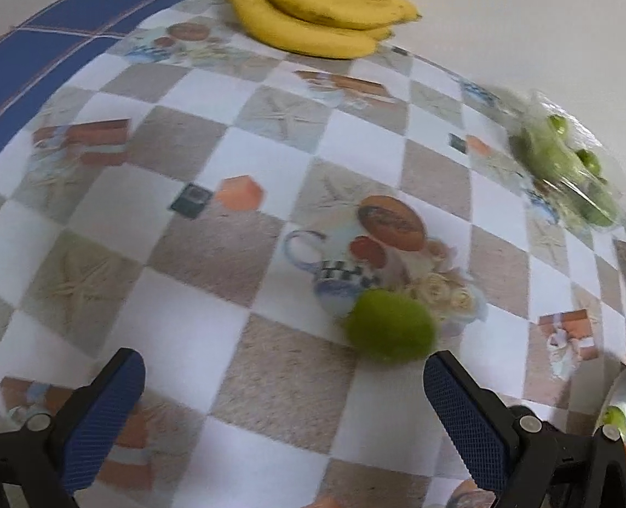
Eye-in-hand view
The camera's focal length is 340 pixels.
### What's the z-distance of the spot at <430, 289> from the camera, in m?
0.214

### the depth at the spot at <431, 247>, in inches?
9.0

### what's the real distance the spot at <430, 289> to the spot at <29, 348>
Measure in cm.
25.2

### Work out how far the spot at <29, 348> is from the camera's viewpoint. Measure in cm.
13.5

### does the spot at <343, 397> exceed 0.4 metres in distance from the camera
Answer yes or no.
No.

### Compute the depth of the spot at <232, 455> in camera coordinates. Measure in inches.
5.6

